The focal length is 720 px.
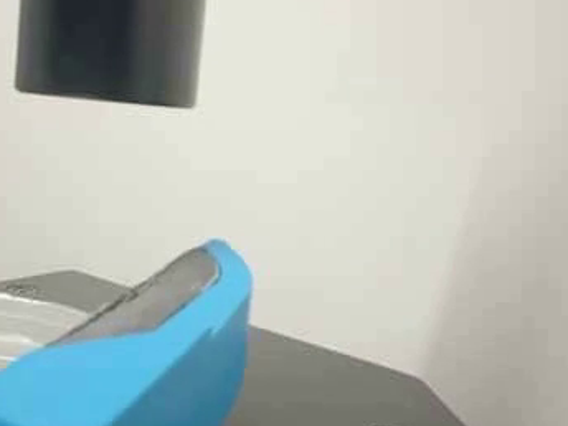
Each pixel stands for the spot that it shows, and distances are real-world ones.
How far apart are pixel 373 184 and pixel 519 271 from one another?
13.2 cm

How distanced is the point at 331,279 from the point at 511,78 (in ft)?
0.720

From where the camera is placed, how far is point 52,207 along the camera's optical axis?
69.7 cm

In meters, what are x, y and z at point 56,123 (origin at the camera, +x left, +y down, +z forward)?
(0.222, -0.088, 0.682)

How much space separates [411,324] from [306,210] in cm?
13.0

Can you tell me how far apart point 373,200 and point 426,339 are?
12.5 centimetres

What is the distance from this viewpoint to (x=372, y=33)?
23.89 inches

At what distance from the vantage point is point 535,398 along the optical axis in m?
0.625

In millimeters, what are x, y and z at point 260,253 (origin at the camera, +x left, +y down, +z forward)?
(22, 36, 649)

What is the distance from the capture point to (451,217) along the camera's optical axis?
2.009 ft

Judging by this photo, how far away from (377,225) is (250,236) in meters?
0.112

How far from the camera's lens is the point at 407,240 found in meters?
0.623

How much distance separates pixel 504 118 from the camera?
60.1 centimetres

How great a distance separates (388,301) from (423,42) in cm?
21.9

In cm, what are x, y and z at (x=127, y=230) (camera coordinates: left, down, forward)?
(15.0, 1.7, 67.9)

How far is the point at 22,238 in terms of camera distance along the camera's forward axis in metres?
0.709

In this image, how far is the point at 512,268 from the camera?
24.02 inches

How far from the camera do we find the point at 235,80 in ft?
2.084
